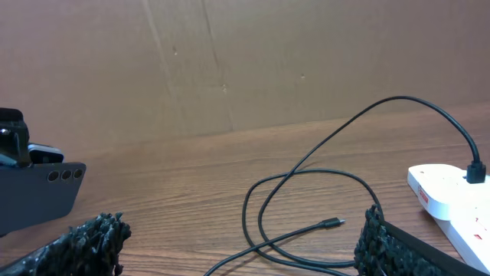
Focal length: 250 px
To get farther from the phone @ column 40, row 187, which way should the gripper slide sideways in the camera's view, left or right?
right
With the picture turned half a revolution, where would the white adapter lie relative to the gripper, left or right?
left
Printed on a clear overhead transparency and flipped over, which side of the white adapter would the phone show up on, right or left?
right
